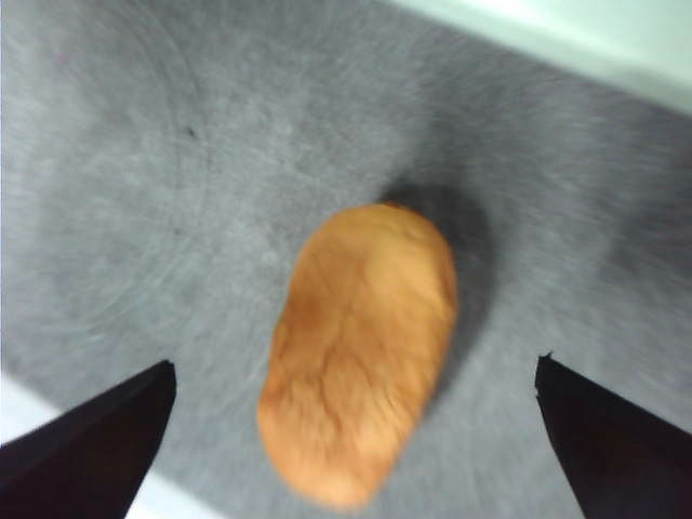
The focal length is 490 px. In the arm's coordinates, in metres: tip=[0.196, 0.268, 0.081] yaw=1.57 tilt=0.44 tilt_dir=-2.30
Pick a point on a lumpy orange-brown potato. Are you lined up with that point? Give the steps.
Lumpy orange-brown potato: at (363, 330)
Where the gripper would land: (368, 365)
Gap right in the image ≈ -0.002 m
Gap up in the image ≈ 0.009 m
Image right, in the arm's axes = (cos(yaw), sin(yaw)) = (cos(1.57), sin(1.57)) = (0.001, 1.000)
Image up, in the arm's axes = (-sin(yaw), cos(yaw)) = (-1.000, 0.001)
Move = gap right * image right + gap up * image up = -0.002 * (0.001, 1.000) + 0.009 * (-1.000, 0.001) = (-0.009, -0.002) m
New position = tip + move = (0.196, 0.268) + (-0.009, -0.002) = (0.187, 0.266) m
Distance to move = sqrt((-0.009)^2 + (-0.002)^2) = 0.009 m
Lined up (within 0.02 m)? 0.009 < 0.02, so yes
